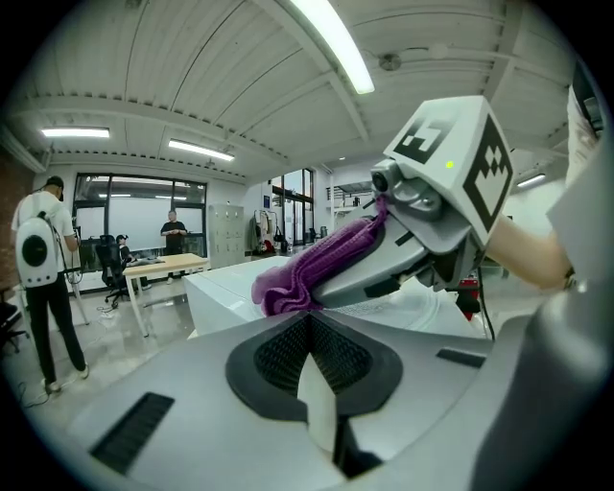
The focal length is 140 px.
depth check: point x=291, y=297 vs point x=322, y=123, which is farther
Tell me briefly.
Out of point x=291, y=297 and point x=322, y=123, the one further from the camera is point x=322, y=123.
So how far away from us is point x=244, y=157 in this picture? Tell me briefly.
Measured from the camera, point x=244, y=157 is 3.10 m away.
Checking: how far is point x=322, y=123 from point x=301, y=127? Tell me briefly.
The estimated distance from point x=301, y=127 to point x=322, y=123 is 0.38 m.
